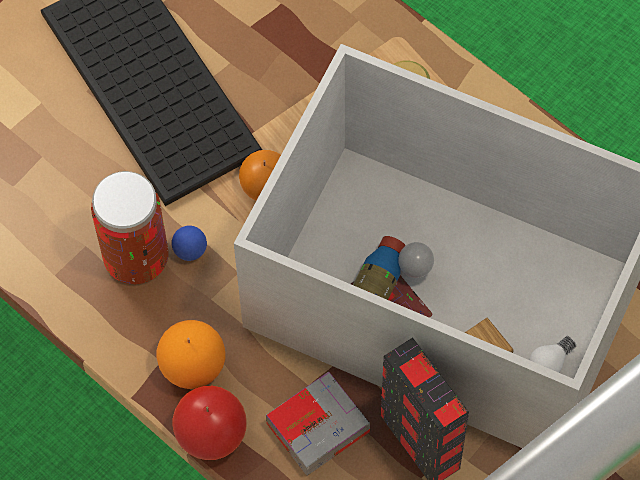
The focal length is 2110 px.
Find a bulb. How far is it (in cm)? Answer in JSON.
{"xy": [553, 354], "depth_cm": 229.9}
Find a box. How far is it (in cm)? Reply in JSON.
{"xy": [423, 411], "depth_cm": 213.2}
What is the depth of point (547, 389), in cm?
212.1
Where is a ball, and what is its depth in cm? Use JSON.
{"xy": [416, 259], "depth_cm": 232.7}
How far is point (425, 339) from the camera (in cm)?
215.1
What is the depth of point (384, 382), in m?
2.211
